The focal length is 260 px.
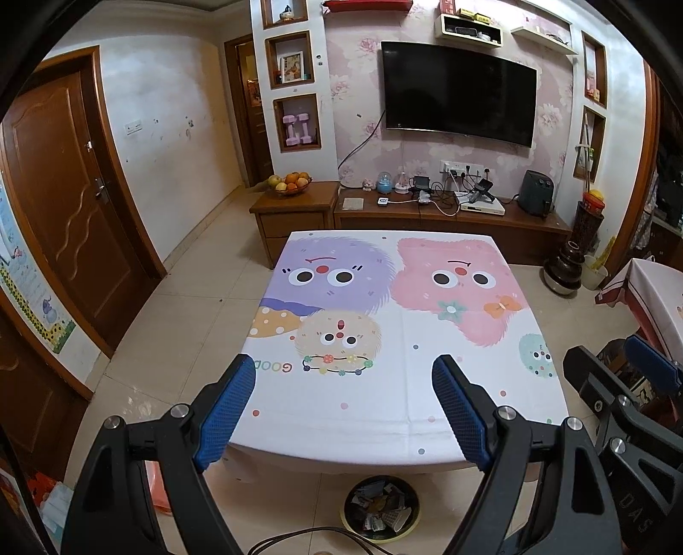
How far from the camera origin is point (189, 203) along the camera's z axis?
2.154m

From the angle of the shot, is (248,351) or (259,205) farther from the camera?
(259,205)

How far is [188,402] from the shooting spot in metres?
1.061

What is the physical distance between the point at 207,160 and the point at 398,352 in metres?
2.805

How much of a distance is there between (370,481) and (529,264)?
5.868ft

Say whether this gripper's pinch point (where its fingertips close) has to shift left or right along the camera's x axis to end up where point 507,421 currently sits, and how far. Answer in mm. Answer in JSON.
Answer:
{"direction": "right", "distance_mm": 54}

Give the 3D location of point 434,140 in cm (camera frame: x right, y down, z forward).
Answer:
(64.2, -100.8, 149.4)

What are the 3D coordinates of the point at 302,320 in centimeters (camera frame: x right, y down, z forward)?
(-8.1, 6.8, 55.2)

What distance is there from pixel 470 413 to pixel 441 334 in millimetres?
456

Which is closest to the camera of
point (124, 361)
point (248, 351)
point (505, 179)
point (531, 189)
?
point (248, 351)

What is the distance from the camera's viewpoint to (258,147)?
287.7cm

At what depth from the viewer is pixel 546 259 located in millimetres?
1490

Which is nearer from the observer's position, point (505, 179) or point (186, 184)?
point (505, 179)

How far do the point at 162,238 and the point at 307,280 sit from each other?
6.366 ft

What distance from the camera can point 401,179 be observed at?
170.4 cm

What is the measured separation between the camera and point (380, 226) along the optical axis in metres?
1.569

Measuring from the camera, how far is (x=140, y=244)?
1606 mm

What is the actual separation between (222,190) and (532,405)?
10.526ft

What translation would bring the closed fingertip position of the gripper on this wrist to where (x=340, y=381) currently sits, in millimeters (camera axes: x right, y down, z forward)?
(2, 127, 311)

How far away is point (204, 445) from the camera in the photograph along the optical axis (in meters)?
0.063

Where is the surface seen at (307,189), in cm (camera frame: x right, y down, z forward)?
(-20.8, -63.8, 159.2)

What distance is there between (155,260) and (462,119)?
2.491m

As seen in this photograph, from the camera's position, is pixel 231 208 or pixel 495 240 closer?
pixel 495 240

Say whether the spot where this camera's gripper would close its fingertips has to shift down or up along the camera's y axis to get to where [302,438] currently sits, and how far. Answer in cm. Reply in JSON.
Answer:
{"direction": "down", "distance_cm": 20.4}

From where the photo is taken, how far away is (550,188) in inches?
51.03

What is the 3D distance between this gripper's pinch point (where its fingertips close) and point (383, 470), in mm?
337

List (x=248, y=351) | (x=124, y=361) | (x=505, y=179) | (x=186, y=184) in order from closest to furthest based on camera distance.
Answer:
1. (x=248, y=351)
2. (x=124, y=361)
3. (x=505, y=179)
4. (x=186, y=184)
